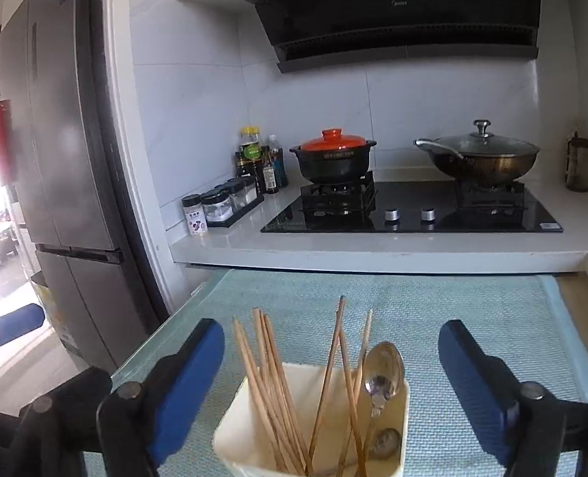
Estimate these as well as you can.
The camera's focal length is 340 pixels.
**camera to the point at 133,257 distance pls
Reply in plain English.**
88.4 centimeters.

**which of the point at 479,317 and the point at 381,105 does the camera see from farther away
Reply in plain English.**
Farther: the point at 381,105

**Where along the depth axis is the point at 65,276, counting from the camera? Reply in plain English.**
The point at 65,276 sits about 118.6 centimeters away.

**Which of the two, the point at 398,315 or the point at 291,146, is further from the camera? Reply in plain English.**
The more distant is the point at 291,146.

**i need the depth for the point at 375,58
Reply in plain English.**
The point at 375,58 sits about 94.7 centimeters away.

